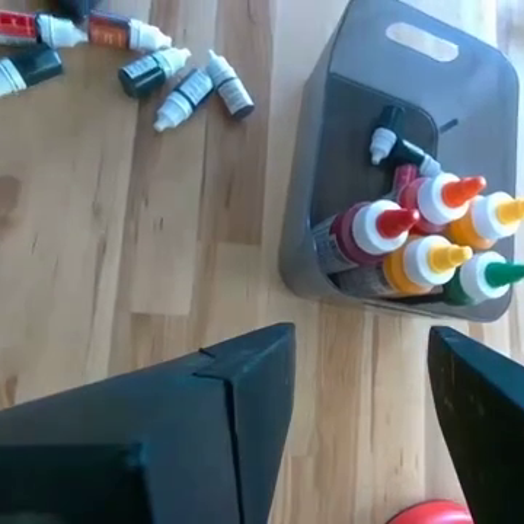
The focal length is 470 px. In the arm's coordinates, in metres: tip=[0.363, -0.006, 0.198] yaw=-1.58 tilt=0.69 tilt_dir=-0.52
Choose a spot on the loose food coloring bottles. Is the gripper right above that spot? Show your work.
Loose food coloring bottles: pixel (109, 34)
Spot straight below the gripper: (215, 361)
Gap right in the image ≈ -0.081 m
Gap up in the image ≈ 0.194 m
Image right, in the arm's axes = (cos(yaw), sin(yaw)) = (cos(-1.58), sin(-1.58)) = (-0.009, -1.000)
Image up, in the arm's axes = (-sin(yaw), cos(yaw)) = (1.000, -0.009)
Move = gap right × image right + gap up × image up = -0.081 × (-0.009, -1.000) + 0.194 × (1.000, -0.009) = (0.195, 0.079) m
New position = tip + move = (0.363, -0.006) + (0.195, 0.079) = (0.558, 0.073) m
Distance to move = √(0.195² + 0.079²) = 0.210 m
Lined up (within 0.02 m)? 0.210 ≥ 0.02, so no
